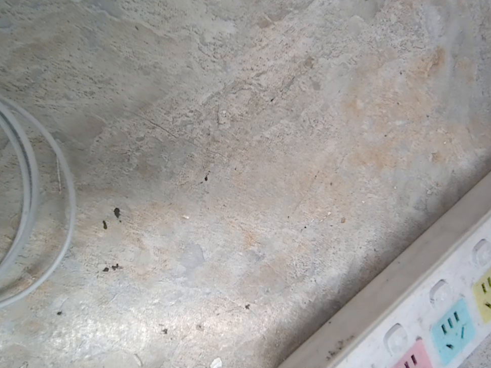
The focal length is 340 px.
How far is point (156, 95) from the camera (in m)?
0.17
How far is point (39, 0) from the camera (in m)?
0.15
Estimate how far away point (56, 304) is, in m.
0.17
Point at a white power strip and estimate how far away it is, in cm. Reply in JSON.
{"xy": [415, 322], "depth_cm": 21.5}
